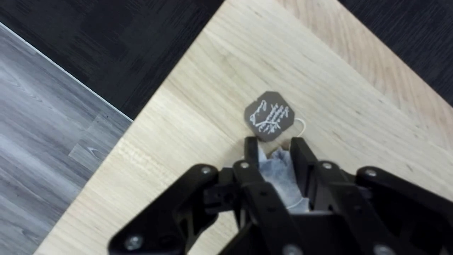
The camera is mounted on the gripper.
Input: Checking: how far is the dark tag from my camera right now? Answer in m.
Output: 0.166
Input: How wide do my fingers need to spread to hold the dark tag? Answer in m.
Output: 0.028
